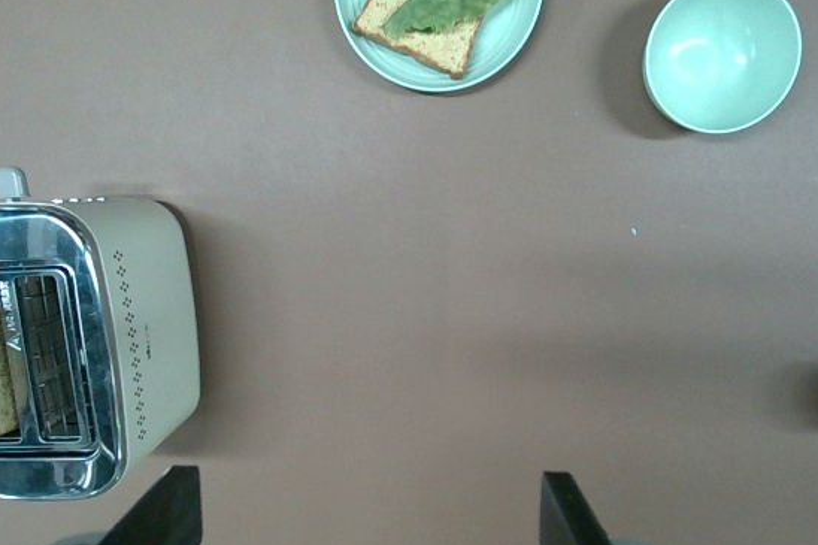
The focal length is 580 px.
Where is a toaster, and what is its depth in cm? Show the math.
Location: (85, 276)
Edges: (50, 202), (79, 498)
Span in the image = √((79 − 50)² + (498 − 202)²) = 297 px
True span ≈ 24.8 cm
Depth = focal length × true span / span in the image = 580 × 24.8 / 297 = 48.4 cm
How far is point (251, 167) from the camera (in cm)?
60.3
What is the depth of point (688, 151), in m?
0.575
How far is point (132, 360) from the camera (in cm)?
48.8
